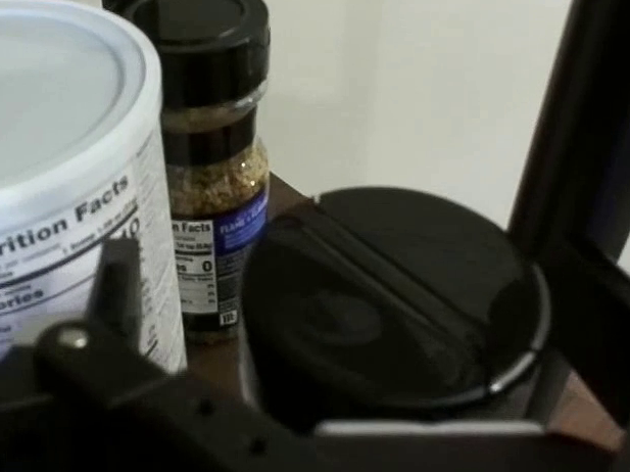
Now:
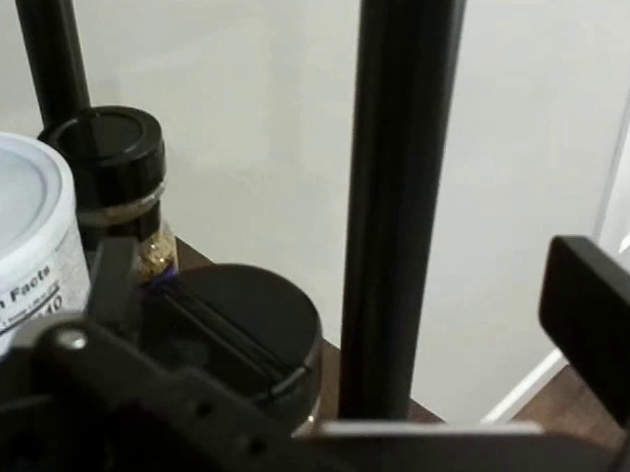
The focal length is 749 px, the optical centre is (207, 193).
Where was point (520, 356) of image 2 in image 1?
hidden
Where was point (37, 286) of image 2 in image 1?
[110, 203]
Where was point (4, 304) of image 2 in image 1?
[67, 225]
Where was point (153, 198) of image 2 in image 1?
[250, 102]
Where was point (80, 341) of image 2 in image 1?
on the gripper
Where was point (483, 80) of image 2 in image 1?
hidden
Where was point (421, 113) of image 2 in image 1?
out of view
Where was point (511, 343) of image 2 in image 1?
hidden
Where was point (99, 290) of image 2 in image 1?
on the gripper
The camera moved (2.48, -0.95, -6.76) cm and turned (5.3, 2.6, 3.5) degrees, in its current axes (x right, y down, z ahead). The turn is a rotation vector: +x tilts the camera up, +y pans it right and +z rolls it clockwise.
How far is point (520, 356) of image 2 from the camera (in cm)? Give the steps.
Same point in image 1: hidden, so can't triangulate
Depth ≈ 166.1 cm
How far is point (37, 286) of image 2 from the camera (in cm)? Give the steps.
Same point in image 1: (110, 203)
Lens distortion: small
With the camera's turn undone = (110, 203) rotated by (-5.3, -2.6, -3.5) degrees = (77, 280)
Shift in x = 77 − 37 = 40 px
Pixels from centre = 77 − 207 = -130 px
Depth = (focal length × move right − pixels from centre × move ahead) ÷ shift = (749 × 2.48 − (-130) × (-6.76)) ÷ 40 = (1857.52 − 878.8) ÷ 40 = 978.72 ÷ 40 = 24.5 cm
